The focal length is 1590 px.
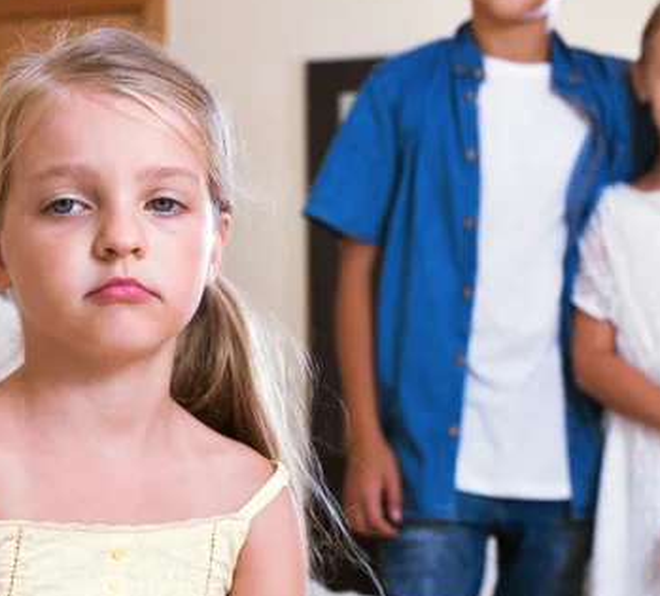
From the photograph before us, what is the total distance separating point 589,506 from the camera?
85.5 inches

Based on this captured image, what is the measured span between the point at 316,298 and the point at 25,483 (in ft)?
11.3

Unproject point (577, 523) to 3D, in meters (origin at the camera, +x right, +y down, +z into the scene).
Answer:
(0.34, 0.31, 2.18)

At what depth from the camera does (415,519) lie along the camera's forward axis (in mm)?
2181

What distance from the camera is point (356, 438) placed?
2.25 m

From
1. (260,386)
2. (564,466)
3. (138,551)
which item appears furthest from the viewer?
(564,466)

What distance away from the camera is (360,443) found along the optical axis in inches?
88.0

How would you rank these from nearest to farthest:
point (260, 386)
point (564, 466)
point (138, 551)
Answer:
point (138, 551) < point (260, 386) < point (564, 466)

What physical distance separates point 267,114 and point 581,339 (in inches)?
94.0

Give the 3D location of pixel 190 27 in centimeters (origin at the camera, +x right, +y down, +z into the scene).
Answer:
(-39, -75, 445)

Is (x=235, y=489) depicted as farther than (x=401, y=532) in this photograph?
No

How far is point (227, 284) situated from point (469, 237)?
113 cm

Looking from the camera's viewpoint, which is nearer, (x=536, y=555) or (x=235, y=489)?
(x=235, y=489)

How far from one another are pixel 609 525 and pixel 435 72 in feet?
2.27

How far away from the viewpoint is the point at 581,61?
227cm

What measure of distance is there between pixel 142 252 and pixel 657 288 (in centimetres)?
140

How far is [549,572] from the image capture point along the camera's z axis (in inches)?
86.0

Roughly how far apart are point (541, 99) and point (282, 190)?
2.24 m

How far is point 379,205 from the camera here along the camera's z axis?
229 cm

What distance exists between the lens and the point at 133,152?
35.8 inches

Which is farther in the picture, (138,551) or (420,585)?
(420,585)

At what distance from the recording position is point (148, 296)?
2.92ft

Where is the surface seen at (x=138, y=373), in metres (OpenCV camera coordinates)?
(-0.11, 0.05, 0.94)
